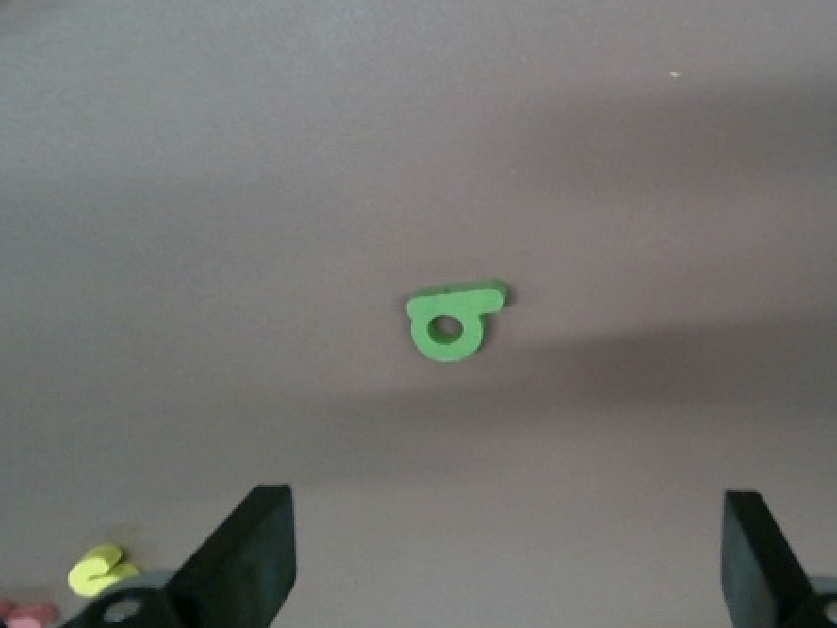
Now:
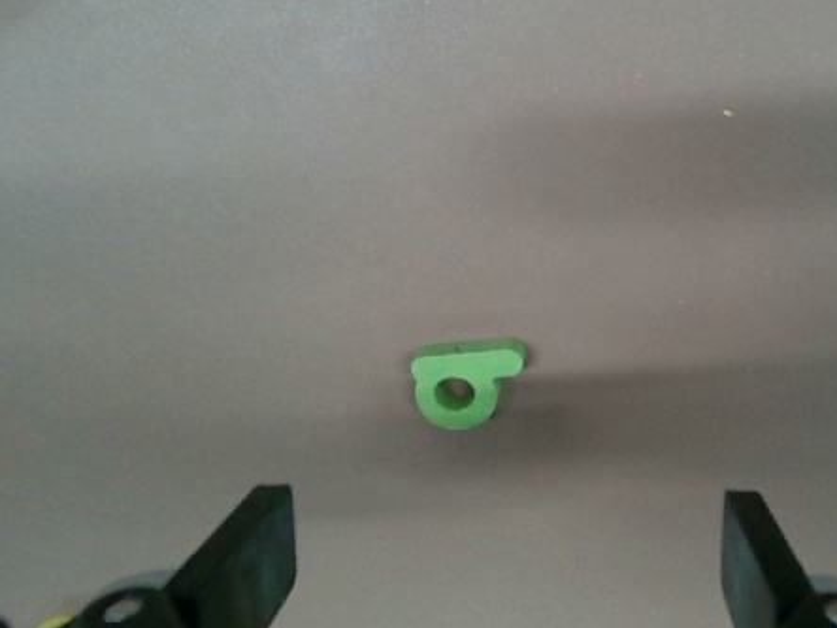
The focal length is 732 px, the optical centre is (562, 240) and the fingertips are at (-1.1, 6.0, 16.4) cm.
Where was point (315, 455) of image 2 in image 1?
[319, 397]
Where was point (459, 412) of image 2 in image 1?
[449, 345]
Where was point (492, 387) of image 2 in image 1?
[478, 322]
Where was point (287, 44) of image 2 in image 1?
[287, 25]
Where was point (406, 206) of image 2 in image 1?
[397, 165]
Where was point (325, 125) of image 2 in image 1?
[323, 96]
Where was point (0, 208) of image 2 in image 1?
[37, 179]
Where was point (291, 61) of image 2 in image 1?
[291, 40]
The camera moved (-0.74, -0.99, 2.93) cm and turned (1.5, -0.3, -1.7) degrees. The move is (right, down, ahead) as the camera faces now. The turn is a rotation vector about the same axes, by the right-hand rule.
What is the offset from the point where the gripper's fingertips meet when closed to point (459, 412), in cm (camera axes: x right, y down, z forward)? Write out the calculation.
In image 1: (449, 345)
Lens distortion: small
With the camera's turn undone = (449, 345) rotated by (-1.5, 0.3, 1.7) degrees = (449, 361)
Parallax in y = 361 - 412 = -51 px
Pixels from centre = 361 - 240 = 121 px
Depth = (focal length * move down - pixels from centre * move ahead) / parallax = (732 * (-0.99) - 121 * 2.93) / (-51) = (-724.68 - 354.53) / (-51) = -1079.21 / (-51) = 21.2 cm
Right of the camera = (x - centre x) * depth / focal length = (459 - 562) * 21.2 / 732 = -3.0 cm
Down from the camera = (y - centre y) * depth / focal length = (412 - 240) * 21.2 / 732 = 5.0 cm
From the fingertips = (right, down, depth) - fingertips = (-3.0, 5.0, 21.2) - (-1.1, 6.0, 16.4) = (-1.9, -1.0, 4.8) cm
Would the fingertips close on that exact spot? no
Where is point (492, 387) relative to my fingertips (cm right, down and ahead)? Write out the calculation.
In image 1: (478, 322)
Lens distortion: small
With the camera's turn undone = (478, 322) rotated by (-1.5, 0.3, 1.7) degrees = (479, 339)
Parallax in y = 339 - 387 = -48 px
Pixels from centre = 339 - 240 = 99 px
Depth = (focal length * move down - pixels from centre * move ahead) / parallax = (732 * (-0.99) - 99 * 2.93) / (-48) = (-724.68 - 290.07) / (-48) = -1014.75 / (-48) = 21.1 cm
Right of the camera = (x - centre x) * depth / focal length = (492 - 562) * 21.1 / 732 = -2.0 cm
Down from the camera = (y - centre y) * depth / focal length = (387 - 240) * 21.1 / 732 = 4.2 cm
From the fingertips = (right, down, depth) - fingertips = (-2.0, 4.2, 21.1) - (-1.1, 6.0, 16.4) = (-0.9, -1.8, 4.7) cm
Would the fingertips close on that exact spot? no
